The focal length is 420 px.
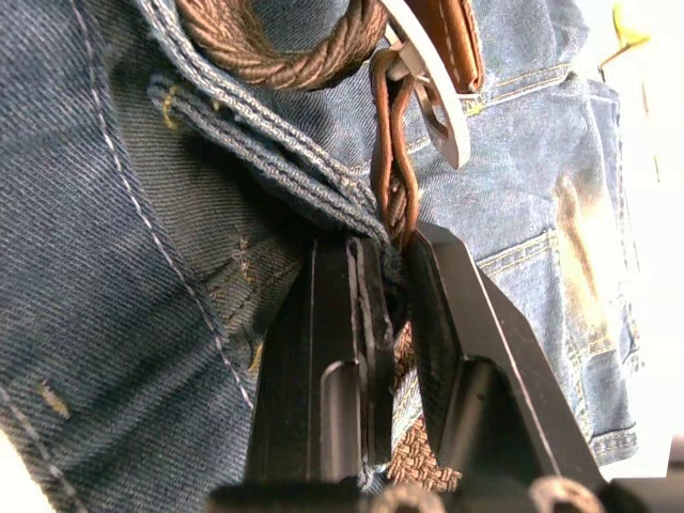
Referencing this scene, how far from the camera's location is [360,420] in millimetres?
63

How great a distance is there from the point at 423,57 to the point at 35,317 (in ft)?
0.260

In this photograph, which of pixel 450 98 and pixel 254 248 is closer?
pixel 450 98

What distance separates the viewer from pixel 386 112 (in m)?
0.077

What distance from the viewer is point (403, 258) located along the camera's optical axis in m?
0.085

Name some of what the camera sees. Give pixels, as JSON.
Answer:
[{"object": "buckle", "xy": [433, 96]}]

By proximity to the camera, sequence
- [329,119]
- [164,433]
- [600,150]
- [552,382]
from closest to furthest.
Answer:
[552,382]
[164,433]
[329,119]
[600,150]

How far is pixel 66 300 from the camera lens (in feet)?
0.247

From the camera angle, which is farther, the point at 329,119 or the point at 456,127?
the point at 329,119

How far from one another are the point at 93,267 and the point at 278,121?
1.73 inches

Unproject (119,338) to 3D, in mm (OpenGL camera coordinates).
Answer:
(-43, -16, -80)

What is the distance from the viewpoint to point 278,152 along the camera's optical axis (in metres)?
0.076

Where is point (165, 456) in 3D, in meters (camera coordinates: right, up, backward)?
(-0.034, -0.040, -0.081)

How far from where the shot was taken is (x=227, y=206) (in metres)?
0.098

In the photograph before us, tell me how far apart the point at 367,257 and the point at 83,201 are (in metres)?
0.053

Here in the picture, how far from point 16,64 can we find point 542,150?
27.2cm

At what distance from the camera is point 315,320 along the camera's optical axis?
6.6cm

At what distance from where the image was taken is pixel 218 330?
9.1cm
